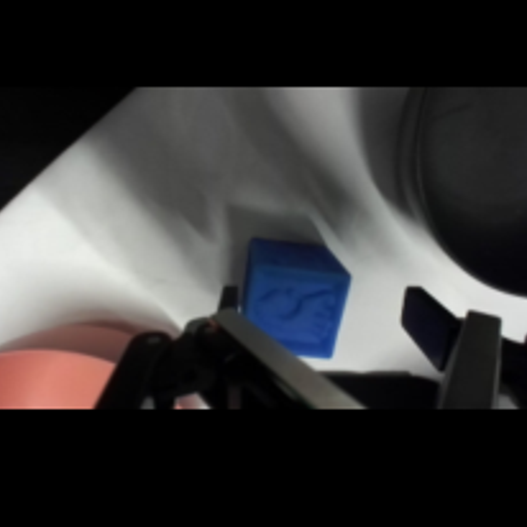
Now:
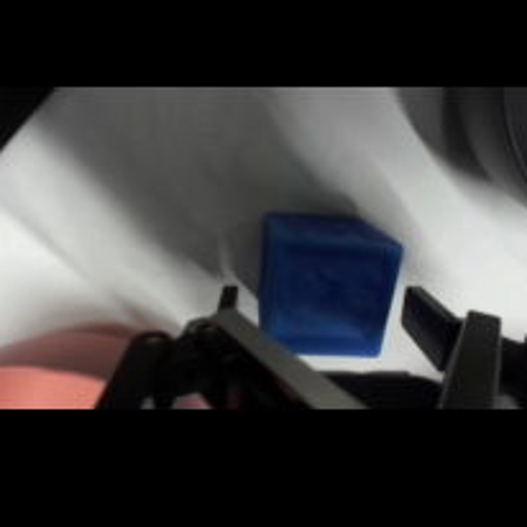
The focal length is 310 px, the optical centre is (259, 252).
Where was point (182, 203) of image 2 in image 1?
[184, 226]
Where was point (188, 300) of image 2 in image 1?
[183, 304]
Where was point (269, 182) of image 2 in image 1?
[255, 214]
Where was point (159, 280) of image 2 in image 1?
[160, 286]
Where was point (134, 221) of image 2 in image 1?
[143, 237]
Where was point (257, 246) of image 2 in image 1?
[241, 264]
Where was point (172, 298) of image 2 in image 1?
[169, 301]
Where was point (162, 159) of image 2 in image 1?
[170, 191]
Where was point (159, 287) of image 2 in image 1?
[160, 292]
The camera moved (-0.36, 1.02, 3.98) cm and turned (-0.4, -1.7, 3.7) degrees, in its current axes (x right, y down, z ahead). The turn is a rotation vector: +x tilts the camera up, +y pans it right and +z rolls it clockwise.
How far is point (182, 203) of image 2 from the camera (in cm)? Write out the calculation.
Same point in image 1: (184, 226)
Lens distortion: small
With the camera's turn undone = (184, 226) rotated by (0.4, 1.7, -3.7) degrees = (192, 229)
Disparity in y = 229 - 203 = 26 px
Pixels from centre = 229 - 252 = -23 px
Depth = (focal length * move down - pixels from centre * move ahead) / disparity = (310 * 1.02 - (-23) * 3.98) / 26 = (316.2 - (-91.54)) / 26 = 407.74 / 26 = 15.7 cm
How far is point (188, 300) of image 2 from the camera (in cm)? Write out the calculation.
Same point in image 1: (183, 304)
Lens distortion: small
With the camera's turn undone = (183, 304) rotated by (0.4, 1.7, -3.7) degrees = (196, 306)
Disparity in x = 196 - 188 = 8 px, too small to triangulate
Depth: about 17.8 cm
